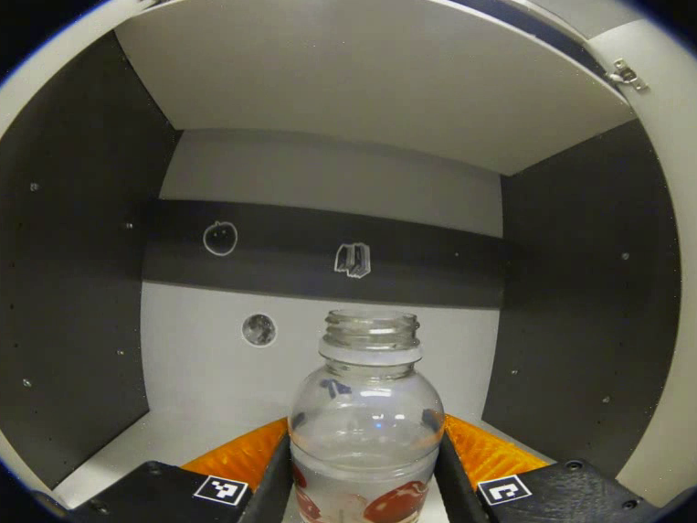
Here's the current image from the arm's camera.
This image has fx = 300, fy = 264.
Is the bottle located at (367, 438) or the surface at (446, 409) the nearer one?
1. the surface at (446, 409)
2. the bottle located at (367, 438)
2. the bottle located at (367, 438)
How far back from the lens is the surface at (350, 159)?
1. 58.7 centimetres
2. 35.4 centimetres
2. 35.4 centimetres
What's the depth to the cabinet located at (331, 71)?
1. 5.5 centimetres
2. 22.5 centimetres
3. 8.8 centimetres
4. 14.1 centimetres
2. 22.5 centimetres
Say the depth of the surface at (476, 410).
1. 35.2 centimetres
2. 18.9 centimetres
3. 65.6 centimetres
1. 35.2 centimetres
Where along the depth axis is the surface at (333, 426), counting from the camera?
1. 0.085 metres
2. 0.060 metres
1. 0.085 metres
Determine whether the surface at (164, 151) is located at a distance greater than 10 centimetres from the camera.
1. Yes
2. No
1. Yes
